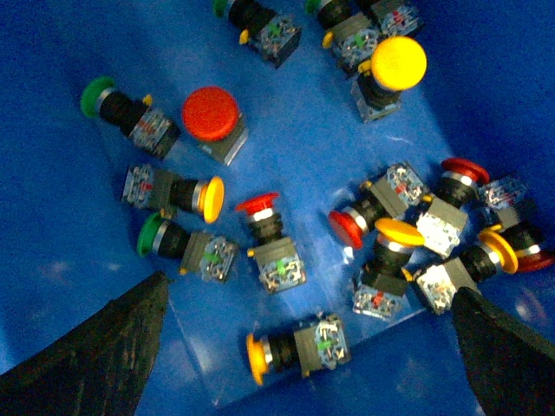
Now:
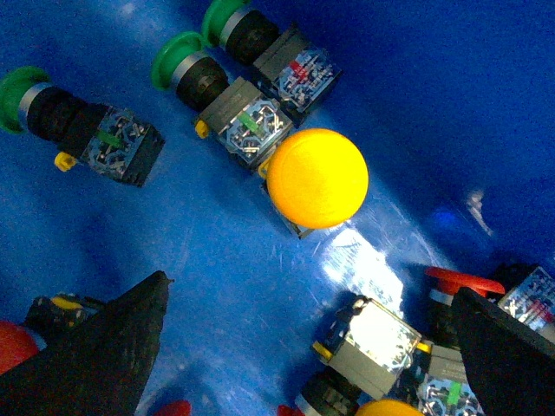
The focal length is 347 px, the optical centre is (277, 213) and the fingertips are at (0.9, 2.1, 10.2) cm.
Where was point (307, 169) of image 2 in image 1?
[392, 56]
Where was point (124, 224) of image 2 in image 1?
[259, 88]
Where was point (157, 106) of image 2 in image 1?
[300, 23]
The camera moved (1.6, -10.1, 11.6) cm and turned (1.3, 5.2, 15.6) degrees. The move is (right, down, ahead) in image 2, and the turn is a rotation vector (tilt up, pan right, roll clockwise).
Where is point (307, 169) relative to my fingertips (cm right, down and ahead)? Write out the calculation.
Same point in image 1: (392, 56)
Lens distortion: small
Without the rotation = (392, 56) rotated by (-1.3, -5.2, -15.6) degrees = (314, 48)
Shift in y = 48 - 169 = -121 px
Pixels from centre = 48 - 213 = -165 px
Depth = (focal length * move down - pixels from centre * move ahead) / shift = (347 * (-10.1) - (-165) * 11.6) / (-121) = (-3504.7 - (-1914)) / (-121) = -1590.7 / (-121) = 13.1 cm
Right of the camera = (x - centre x) * depth / focal length = (307 - 277) * 13.1 / 347 = 1.1 cm
Down from the camera = (y - centre y) * depth / focal length = (169 - 213) * 13.1 / 347 = -1.7 cm
From the fingertips = (right, down, depth) - fingertips = (1.1, -1.7, 13.1) - (0.9, 2.1, 10.2) = (0.2, -3.8, 2.9) cm
Would the fingertips close on that exact spot? no
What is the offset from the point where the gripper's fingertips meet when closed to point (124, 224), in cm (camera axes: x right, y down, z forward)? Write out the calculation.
Same point in image 1: (259, 88)
Lens distortion: small
Without the rotation = (259, 88) rotated by (-1.3, -5.2, -15.6) degrees = (196, 109)
Shift in y = 109 - 224 = -115 px
Pixels from centre = 109 - 213 = -104 px
Depth = (focal length * move down - pixels from centre * move ahead) / shift = (347 * (-10.1) - (-104) * 11.6) / (-115) = (-3504.7 - (-1206.4)) / (-115) = -2298.3 / (-115) = 20.0 cm
Right of the camera = (x - centre x) * depth / focal length = (124 - 277) * 20.0 / 347 = -8.8 cm
Down from the camera = (y - centre y) * depth / focal length = (224 - 213) * 20.0 / 347 = 0.6 cm
From the fingertips = (right, down, depth) - fingertips = (-8.8, 0.6, 20.0) - (0.9, 2.1, 10.2) = (-9.7, -1.5, 9.8) cm
Would the fingertips close on that exact spot? no
